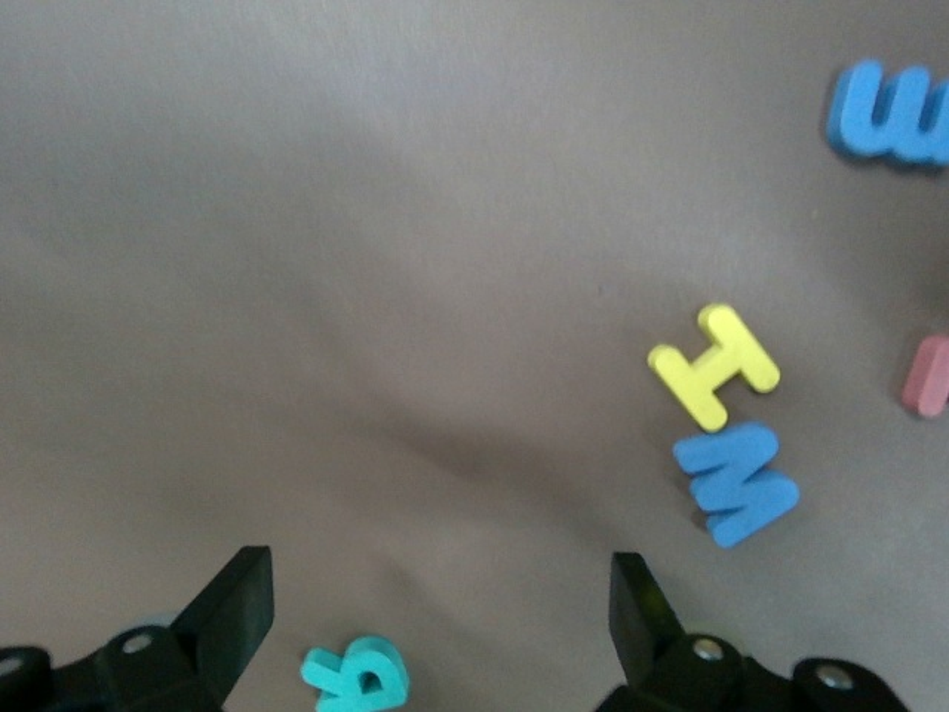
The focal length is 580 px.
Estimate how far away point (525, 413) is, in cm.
19.2
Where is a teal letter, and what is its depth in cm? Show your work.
Position in the image: (356, 671)
Edges: (316, 688), (405, 666)
Size in pixels = sqrt((405 - 316)^2 + (688 - 666)^2) = 92 px
Physical size: about 3.3 cm
Distance from the camera = focal length * physical size / size in pixels = 580 * 3.3 / 92 = 20.8 cm
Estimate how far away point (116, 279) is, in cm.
18.6
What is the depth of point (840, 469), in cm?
19.2
